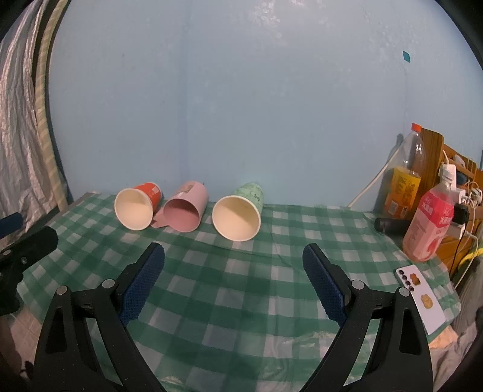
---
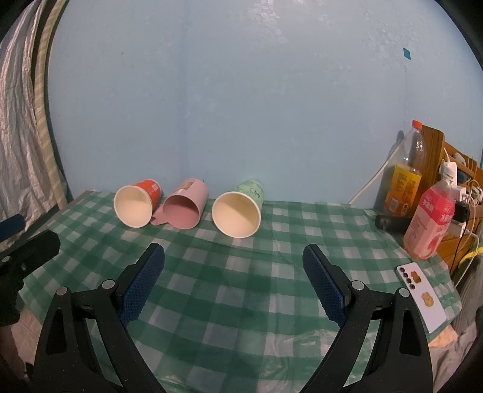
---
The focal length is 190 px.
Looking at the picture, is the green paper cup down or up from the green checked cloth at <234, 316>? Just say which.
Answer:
up
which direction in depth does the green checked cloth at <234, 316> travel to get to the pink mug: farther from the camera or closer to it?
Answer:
farther
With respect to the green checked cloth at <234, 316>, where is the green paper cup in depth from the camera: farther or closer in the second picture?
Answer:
farther
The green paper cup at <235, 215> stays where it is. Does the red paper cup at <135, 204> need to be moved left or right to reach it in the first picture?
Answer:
right
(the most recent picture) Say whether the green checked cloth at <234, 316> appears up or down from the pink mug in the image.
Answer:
down
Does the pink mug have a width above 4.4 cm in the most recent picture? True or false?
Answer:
true
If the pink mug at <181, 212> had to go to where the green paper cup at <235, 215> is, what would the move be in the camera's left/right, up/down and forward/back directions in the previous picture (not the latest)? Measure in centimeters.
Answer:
10.8 right, then 0.5 down, then 0.5 forward
